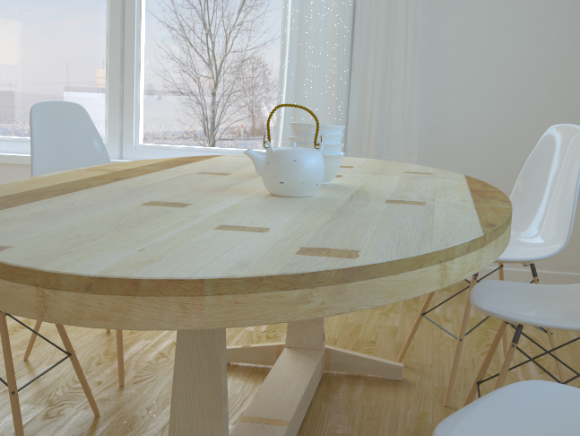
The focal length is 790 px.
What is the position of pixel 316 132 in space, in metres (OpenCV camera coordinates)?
(0.06, -0.20, 1.85)

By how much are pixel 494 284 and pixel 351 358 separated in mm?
776

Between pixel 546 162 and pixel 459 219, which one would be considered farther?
pixel 546 162

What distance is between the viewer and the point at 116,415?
2389 mm

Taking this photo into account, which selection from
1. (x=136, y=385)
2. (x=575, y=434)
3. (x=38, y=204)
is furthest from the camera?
(x=136, y=385)

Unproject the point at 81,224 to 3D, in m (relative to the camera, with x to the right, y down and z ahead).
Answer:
(-0.35, 0.01, 1.35)

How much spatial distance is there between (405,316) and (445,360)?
1.94ft

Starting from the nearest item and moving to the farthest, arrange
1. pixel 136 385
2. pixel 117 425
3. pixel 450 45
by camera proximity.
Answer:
pixel 117 425 < pixel 136 385 < pixel 450 45

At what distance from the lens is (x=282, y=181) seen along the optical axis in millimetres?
1780

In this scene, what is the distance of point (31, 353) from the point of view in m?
2.92

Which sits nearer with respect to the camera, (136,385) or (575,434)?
(575,434)

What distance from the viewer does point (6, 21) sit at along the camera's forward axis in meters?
4.68

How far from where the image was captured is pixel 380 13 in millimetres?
4097

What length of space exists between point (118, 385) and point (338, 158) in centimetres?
112

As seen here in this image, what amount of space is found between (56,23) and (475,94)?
243 centimetres

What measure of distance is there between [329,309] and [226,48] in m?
3.57

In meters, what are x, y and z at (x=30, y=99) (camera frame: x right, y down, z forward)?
(-1.53, -0.70, 4.72)

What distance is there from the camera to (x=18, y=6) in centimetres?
465

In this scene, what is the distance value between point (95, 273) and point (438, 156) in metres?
3.42

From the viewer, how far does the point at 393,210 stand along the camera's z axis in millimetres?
1659

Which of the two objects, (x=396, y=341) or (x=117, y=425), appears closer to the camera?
(x=117, y=425)

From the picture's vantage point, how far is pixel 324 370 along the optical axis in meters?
2.78

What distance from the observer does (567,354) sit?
10.1 feet
